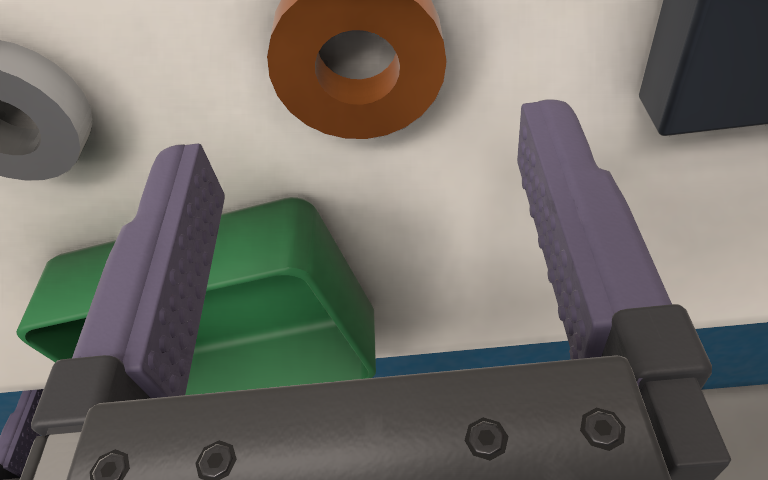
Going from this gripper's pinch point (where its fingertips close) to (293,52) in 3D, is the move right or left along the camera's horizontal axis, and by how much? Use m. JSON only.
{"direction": "left", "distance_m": 0.018}

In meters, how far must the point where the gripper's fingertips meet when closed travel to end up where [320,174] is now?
0.065

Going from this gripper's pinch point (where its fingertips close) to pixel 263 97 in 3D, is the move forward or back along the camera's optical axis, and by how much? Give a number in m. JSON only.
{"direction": "forward", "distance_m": 0.038}

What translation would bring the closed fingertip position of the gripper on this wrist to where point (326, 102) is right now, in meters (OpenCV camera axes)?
(-0.011, -0.017, 0.026)

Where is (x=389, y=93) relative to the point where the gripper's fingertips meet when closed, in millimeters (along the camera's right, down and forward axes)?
(6, -19, 25)

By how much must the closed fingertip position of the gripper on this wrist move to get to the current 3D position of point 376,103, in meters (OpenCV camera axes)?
(0.003, -0.017, 0.027)

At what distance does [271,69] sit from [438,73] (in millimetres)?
43

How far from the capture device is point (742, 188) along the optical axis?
0.203 m

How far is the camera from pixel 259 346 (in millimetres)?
257

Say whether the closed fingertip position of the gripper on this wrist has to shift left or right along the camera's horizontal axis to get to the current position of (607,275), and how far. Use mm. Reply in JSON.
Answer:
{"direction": "right", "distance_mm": 39}

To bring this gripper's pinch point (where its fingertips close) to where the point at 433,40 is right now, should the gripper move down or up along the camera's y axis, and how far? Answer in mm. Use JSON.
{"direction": "up", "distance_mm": 30}

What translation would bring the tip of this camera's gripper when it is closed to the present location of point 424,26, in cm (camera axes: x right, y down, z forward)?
(1.4, -3.2, 1.0)

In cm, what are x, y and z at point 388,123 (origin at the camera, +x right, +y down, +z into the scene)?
(0.1, -3.3, 16.1)

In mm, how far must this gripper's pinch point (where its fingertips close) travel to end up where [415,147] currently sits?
58

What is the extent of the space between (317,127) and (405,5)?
1.68 inches

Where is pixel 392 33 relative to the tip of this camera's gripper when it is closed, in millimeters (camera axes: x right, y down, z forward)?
(7, -31, 11)

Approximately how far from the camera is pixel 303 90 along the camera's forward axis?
0.152 metres

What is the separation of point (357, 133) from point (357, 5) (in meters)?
0.038

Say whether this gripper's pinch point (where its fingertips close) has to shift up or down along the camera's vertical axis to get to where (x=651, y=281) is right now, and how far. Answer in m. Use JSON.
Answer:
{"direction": "down", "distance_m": 0.026}

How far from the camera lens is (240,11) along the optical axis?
0.483 feet
